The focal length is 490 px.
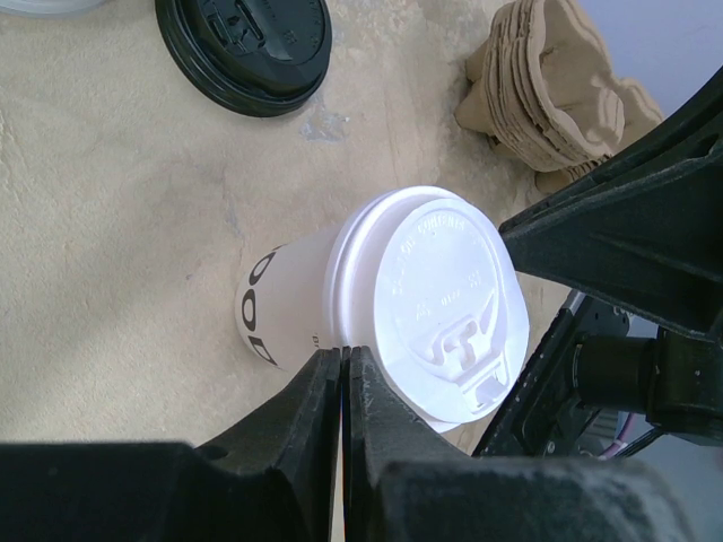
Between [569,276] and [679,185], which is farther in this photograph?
[569,276]

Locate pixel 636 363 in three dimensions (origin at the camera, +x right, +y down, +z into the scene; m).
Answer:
(0.215, 0.072, 0.373)

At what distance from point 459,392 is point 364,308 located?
0.045 m

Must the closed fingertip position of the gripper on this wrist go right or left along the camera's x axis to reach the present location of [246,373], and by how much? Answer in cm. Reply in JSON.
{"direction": "left", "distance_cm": 5.2}

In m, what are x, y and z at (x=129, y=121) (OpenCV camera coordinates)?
(-0.104, -0.067, 0.218)

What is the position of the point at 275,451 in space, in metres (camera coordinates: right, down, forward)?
(-0.013, 0.027, 0.072)

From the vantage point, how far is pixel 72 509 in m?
0.030

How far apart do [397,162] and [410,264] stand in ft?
0.576

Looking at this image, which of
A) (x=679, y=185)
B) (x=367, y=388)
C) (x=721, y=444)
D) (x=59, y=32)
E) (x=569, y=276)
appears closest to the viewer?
(x=367, y=388)

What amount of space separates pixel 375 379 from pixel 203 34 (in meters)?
0.184

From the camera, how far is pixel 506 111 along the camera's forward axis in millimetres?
303

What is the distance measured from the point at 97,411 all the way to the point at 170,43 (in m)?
0.168

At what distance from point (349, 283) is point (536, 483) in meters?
0.121

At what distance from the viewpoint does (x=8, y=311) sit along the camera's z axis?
18.7 centimetres

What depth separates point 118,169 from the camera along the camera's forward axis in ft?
0.702

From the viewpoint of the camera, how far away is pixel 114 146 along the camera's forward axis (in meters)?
0.214

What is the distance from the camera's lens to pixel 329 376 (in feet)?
0.383

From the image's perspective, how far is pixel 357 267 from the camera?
0.153 metres

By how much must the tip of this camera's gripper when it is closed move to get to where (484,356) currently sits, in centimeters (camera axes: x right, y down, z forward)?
(4.9, 0.4, 2.5)

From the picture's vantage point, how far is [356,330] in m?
0.148

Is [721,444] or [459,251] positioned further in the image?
[721,444]

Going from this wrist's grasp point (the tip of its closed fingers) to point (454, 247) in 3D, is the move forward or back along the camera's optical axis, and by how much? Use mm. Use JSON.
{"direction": "forward", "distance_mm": 22}

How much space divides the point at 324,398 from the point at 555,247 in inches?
4.54

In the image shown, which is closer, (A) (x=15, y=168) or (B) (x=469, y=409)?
(B) (x=469, y=409)

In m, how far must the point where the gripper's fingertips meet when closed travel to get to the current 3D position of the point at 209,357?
0.111

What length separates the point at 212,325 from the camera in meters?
0.236

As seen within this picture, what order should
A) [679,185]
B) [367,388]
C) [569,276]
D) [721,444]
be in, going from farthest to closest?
[721,444] → [569,276] → [679,185] → [367,388]
